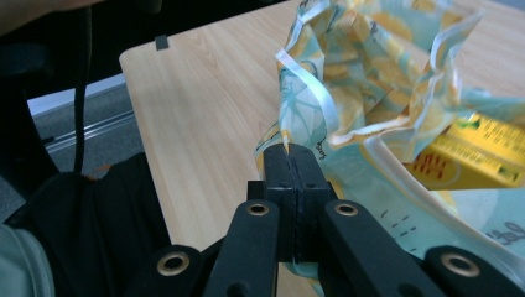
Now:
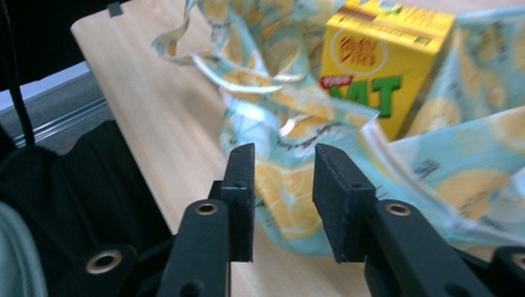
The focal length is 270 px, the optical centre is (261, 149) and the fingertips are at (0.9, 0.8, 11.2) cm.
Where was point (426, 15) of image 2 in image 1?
[511, 135]
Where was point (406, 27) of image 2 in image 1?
[487, 150]
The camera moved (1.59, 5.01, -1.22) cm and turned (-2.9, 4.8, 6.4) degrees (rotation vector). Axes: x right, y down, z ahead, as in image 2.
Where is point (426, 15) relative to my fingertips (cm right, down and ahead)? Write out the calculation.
In image 1: (511, 135)
Lens distortion: small
With the camera's turn undone = (511, 135) rotated by (2.9, -4.8, -6.4) degrees = (470, 98)
Disparity in y = 98 - 15 = 83 px
Pixels from centre = 98 - 149 = -51 px
Depth = (focal length * move down - pixels from centre * move ahead) / disparity = (270 * 5.01 - (-51) * (-1.22)) / 83 = (1352.7 - 62.22) / 83 = 1290.48 / 83 = 15.5 cm
Right of the camera ~ 9.6 cm
Down from the camera ~ -7.8 cm
Offset = (right, down, depth) - fingertips = (9.6, -7.8, 15.5) - (0.9, 0.8, 11.2) = (8.7, -8.6, 4.3) cm
Would closing now pinch that exact spot? no
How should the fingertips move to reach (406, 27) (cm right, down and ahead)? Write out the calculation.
In image 1: (487, 150)
Lens distortion: small
With the camera's turn undone = (487, 150) rotated by (2.9, -4.8, -6.4) degrees = (450, 114)
Disparity in y = 114 - 27 = 87 px
Pixels from centre = 114 - 149 = -35 px
Depth = (focal length * move down - pixels from centre * move ahead) / disparity = (270 * 5.01 - (-35) * (-1.22)) / 87 = (1352.7 - 42.7) / 87 = 1310 / 87 = 15.1 cm
Right of the camera = (x - centre x) * depth / focal length = (406 - 261) * 15.1 / 270 = 8.1 cm
Down from the camera = (y - centre y) * depth / focal length = (27 - 149) * 15.1 / 270 = -6.8 cm
Offset = (right, down, depth) - fingertips = (8.1, -6.8, 15.1) - (0.9, 0.8, 11.2) = (7.2, -7.6, 3.9) cm
Would closing now pinch that exact spot? no
